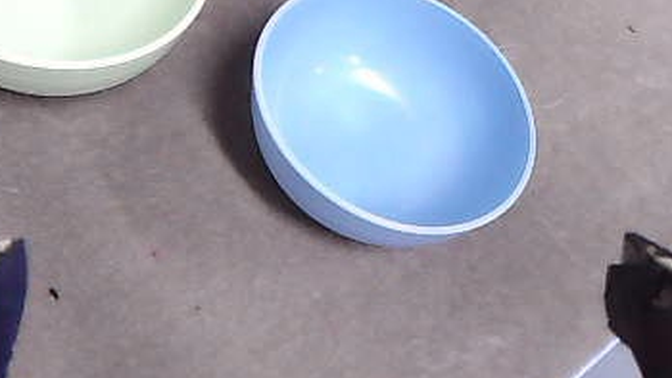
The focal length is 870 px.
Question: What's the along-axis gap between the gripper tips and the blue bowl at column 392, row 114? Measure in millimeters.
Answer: 303mm.

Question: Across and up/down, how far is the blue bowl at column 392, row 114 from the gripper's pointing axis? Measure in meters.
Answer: Right 0.036m, down 0.097m.

